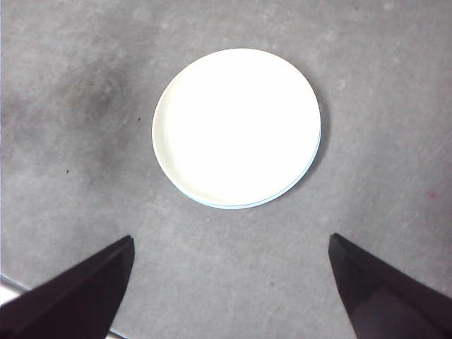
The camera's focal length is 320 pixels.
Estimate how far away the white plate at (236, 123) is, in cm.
39.4
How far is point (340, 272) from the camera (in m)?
0.111
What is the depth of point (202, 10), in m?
0.503
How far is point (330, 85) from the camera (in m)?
0.412
